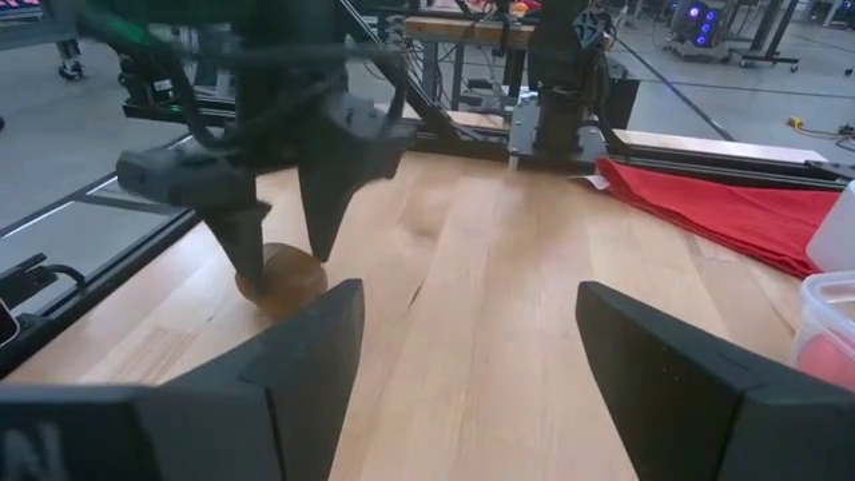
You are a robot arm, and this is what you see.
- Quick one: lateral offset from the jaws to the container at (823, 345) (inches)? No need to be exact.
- Right: 9 inches.
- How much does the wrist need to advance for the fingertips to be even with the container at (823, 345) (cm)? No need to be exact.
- 12 centimeters.
